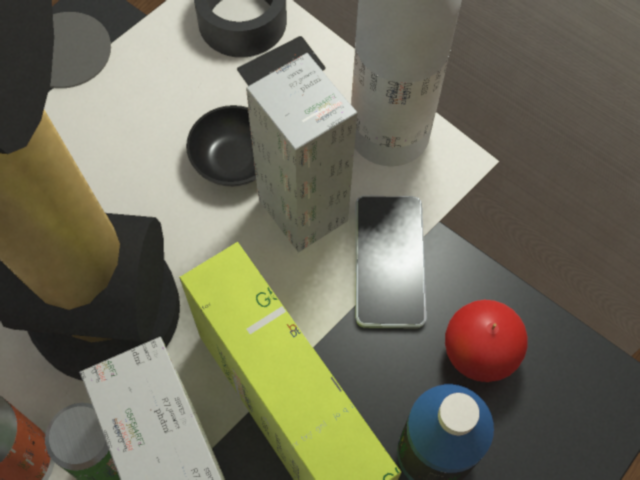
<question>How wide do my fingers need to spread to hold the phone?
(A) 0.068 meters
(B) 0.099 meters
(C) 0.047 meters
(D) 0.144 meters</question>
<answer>(A)</answer>
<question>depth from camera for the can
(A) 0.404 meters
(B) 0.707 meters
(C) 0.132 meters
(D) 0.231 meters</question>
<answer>(B)</answer>
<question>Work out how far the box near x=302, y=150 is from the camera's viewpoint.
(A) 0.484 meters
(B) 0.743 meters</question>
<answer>(B)</answer>
